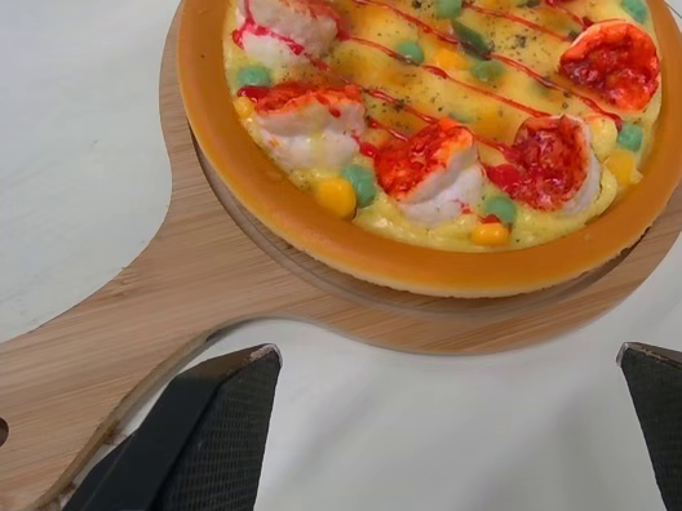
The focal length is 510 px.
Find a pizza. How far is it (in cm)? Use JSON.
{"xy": [455, 125], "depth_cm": 14.0}
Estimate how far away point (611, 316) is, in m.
0.176
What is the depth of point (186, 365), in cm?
15.2
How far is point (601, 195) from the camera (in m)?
0.152
